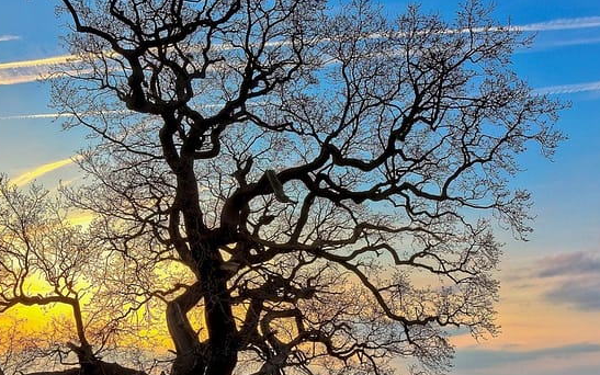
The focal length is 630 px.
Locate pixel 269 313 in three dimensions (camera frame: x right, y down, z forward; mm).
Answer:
(-792, 3240, 15945)

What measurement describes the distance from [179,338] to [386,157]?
729cm

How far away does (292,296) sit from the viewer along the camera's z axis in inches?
615

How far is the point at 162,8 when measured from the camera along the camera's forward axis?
1558cm

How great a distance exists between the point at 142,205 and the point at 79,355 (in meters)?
4.15

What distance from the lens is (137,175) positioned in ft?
52.5

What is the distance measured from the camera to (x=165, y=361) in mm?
15084

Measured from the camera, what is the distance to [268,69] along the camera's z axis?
16215 millimetres

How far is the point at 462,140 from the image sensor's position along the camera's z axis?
16.3 metres

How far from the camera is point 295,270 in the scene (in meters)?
16.1

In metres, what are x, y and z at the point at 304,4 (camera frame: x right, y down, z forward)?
(0.11, -4.49, 15.92)

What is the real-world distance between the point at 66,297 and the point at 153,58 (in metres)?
6.58

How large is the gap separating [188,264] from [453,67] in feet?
27.5

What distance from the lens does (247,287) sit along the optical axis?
1615cm

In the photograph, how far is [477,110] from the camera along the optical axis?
15.9 m

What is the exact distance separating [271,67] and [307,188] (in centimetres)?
326

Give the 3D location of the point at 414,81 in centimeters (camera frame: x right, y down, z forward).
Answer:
(282, -260, 1577)

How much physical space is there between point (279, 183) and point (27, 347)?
7.32 metres
